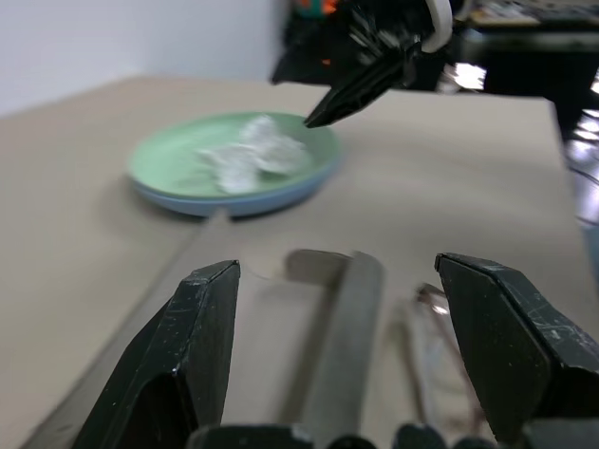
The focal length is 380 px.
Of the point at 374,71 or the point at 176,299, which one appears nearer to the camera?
the point at 176,299

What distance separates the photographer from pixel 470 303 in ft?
0.279

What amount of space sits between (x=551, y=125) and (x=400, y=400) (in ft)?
1.452

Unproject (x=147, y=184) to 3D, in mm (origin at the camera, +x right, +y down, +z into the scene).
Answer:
(-120, -32, 297)

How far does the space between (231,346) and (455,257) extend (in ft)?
0.201

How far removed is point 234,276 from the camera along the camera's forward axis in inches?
3.84

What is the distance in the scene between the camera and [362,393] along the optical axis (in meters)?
0.153

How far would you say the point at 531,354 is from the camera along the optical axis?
0.063 meters

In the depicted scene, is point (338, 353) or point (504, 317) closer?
point (504, 317)

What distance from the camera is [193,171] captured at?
0.356 m

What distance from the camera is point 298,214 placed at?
0.297 metres

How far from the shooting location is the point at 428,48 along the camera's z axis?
25.6 cm

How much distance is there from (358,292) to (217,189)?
0.571 ft

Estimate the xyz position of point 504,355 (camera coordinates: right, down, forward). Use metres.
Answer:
(0.039, 0.025, 0.070)

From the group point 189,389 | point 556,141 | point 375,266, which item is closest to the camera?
point 189,389

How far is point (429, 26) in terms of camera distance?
24.8 cm

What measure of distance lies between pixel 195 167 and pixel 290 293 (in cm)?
19.1

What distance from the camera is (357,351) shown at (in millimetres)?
166

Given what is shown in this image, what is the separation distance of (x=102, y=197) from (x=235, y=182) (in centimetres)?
13.4

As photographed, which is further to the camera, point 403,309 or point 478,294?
point 403,309

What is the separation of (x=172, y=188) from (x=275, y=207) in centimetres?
9.8

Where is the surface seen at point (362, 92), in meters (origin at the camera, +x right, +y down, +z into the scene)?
(0.046, -0.097, 0.274)

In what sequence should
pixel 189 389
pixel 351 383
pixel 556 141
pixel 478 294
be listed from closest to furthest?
pixel 189 389 → pixel 478 294 → pixel 351 383 → pixel 556 141
